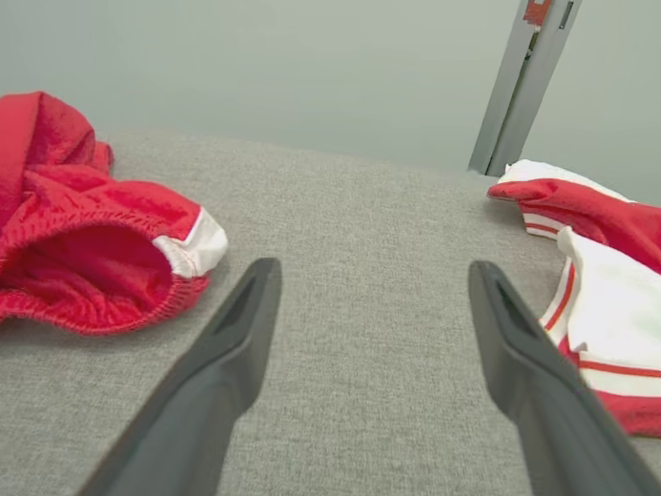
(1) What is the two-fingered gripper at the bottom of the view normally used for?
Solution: It is used to grasp and move objects.
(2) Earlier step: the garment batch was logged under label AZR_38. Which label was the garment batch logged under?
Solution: AZR_38
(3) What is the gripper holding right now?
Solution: Nothing; its fingers are open and empty.
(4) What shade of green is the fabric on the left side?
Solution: It isn't green; it's red with a white patch.
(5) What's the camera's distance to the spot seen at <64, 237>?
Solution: 21.4 cm.
